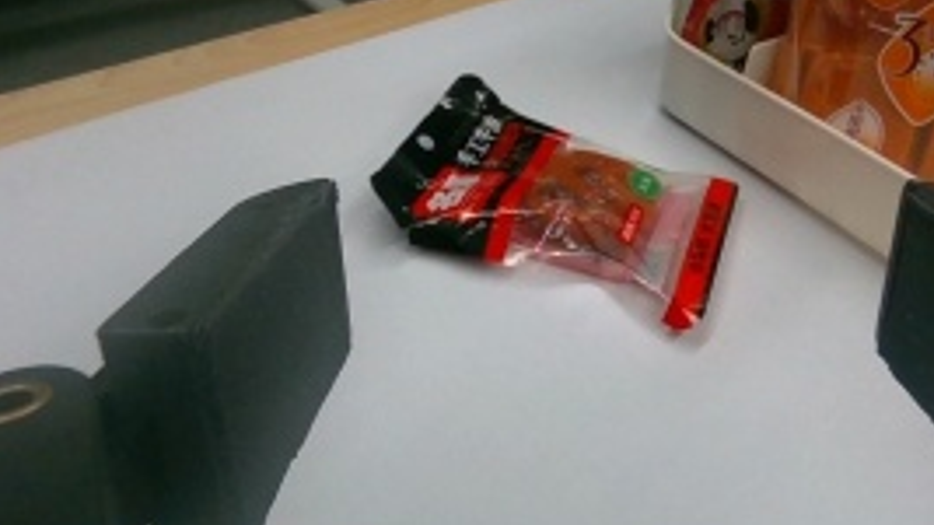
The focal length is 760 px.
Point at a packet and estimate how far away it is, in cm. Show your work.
Pixel: (501, 190)
Endpoints: (404, 144), (715, 271)
Size in pixels = sqrt((715 - 404)**2 + (271 - 144)**2) = 336 px
Actual size ~ 15.2 cm
Depth = focal length * actual size / size in pixels = 760 * 15.2 / 336 = 34.4 cm
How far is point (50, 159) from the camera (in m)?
0.334
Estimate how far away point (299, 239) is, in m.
0.091
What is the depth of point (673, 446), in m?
0.271
